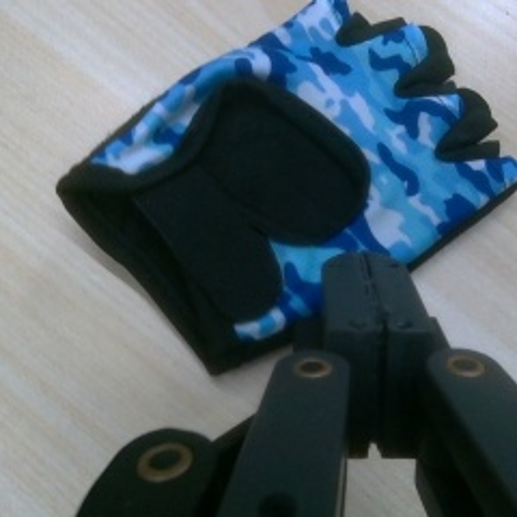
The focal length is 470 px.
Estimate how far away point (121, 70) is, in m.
0.15
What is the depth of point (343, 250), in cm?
13.1
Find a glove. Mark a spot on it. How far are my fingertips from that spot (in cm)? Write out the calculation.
Where the fingertips would meet: pixel (352, 285), depth: about 11.2 cm
Glove: pixel (309, 156), depth: about 13.7 cm
Ahead = object depth - fingertip depth = 13.7 - 11.2 = 2.5 cm
Right of the fingertips: about -1.1 cm
Down from the fingertips: about -3.6 cm
Distance = sqrt(ahead^2 + right^2 + down^2) = sqrt(2.5^2 + (-1.1)^2 + (-3.6)^2) = 4.5 cm
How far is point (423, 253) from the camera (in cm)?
13.6
